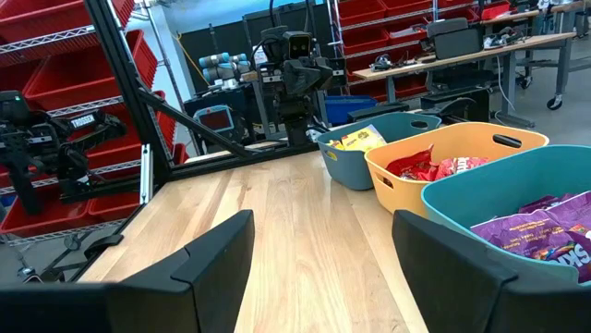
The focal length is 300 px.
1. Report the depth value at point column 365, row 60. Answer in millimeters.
It's about 3128 millimeters away.
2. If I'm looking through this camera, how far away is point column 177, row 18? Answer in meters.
Roughly 3.353 meters.
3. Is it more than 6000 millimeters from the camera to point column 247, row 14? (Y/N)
N
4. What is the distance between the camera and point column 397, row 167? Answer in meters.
The camera is 0.431 meters from point column 397, row 167.
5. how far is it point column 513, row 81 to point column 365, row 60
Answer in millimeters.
~1388 millimeters
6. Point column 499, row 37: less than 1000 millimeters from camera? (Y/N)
N
